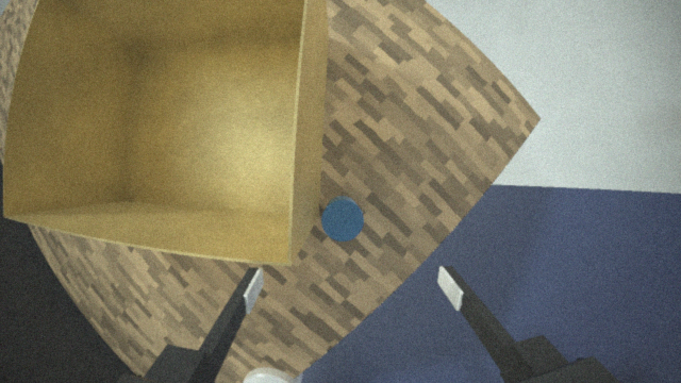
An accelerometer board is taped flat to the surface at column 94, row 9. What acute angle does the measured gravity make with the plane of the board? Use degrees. 0°
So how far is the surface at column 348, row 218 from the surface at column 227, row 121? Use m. 0.213 metres
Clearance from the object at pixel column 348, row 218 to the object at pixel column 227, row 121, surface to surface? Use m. 0.008 metres
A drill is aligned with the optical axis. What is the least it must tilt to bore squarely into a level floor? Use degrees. 2°
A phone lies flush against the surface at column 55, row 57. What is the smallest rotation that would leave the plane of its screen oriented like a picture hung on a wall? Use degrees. 0°
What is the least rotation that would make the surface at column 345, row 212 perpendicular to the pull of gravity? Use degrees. 0°
